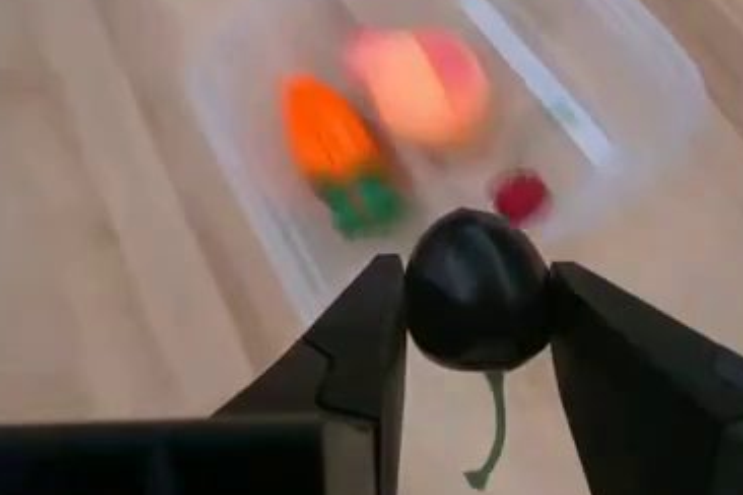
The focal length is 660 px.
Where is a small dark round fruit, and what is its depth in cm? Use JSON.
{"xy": [476, 291], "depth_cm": 9.3}
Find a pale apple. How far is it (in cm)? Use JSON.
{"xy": [421, 86], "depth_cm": 28.4}
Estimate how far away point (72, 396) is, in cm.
36.6
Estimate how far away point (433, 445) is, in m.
0.29
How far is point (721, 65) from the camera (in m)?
0.28
